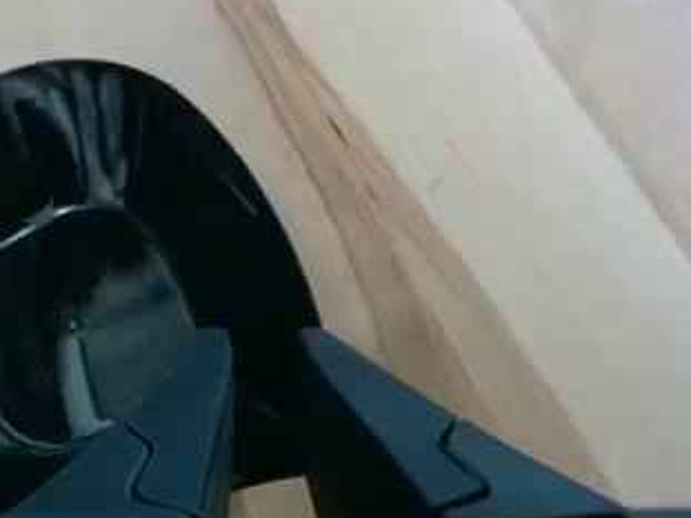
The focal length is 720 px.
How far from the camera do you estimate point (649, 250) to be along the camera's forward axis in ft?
0.46

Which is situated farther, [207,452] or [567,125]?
[567,125]

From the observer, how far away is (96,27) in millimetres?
165

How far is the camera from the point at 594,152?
5.83 inches

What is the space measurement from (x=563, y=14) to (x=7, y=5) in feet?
0.42

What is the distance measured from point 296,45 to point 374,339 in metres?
0.07

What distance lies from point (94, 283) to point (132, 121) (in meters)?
0.03

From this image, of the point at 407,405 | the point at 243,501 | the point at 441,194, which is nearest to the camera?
the point at 407,405

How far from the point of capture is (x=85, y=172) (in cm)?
14.0

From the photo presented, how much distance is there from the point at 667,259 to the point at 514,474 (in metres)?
0.08

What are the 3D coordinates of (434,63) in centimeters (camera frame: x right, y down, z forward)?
(1.8, -4.1, 15.7)

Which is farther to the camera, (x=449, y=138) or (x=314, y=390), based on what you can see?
(x=449, y=138)

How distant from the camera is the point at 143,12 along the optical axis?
16.6 cm

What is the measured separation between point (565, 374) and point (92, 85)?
104mm

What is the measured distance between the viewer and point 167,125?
0.464ft

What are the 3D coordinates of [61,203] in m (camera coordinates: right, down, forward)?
(-0.057, -0.011, 0.138)

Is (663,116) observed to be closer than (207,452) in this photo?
No

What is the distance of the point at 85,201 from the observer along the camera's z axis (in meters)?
0.14

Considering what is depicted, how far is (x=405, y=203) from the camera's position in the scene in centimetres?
14.5

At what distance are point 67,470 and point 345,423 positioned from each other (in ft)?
0.11

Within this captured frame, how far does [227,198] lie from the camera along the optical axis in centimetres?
14.0

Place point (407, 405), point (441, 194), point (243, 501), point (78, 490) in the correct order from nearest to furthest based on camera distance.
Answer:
1. point (78, 490)
2. point (407, 405)
3. point (243, 501)
4. point (441, 194)

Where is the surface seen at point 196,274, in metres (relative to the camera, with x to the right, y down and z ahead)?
(-0.029, 0.003, 0.136)
